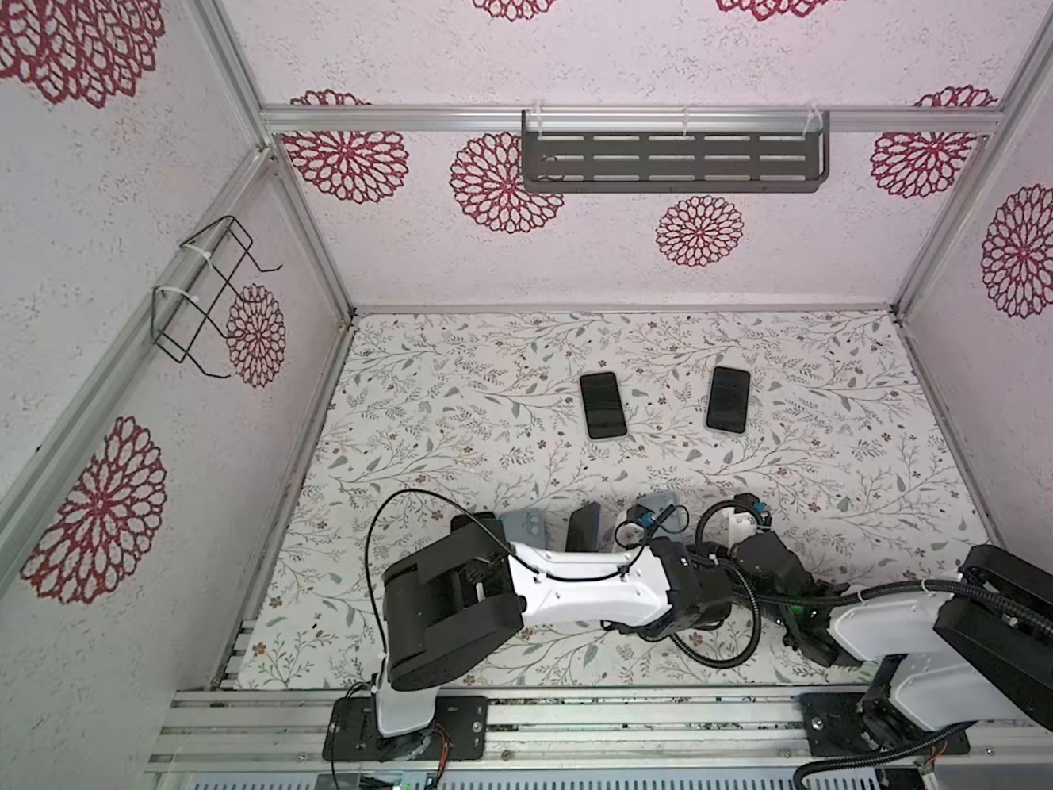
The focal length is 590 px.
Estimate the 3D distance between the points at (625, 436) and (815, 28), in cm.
69.5
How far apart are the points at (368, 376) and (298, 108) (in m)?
0.47
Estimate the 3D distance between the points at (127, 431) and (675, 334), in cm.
88.6
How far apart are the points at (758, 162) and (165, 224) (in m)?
0.85
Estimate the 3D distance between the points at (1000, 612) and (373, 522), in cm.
53.9
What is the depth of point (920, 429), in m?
1.06
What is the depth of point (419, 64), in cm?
88.7
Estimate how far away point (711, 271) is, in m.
1.23
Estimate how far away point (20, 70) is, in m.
0.57
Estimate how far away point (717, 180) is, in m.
0.95
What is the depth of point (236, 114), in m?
0.91
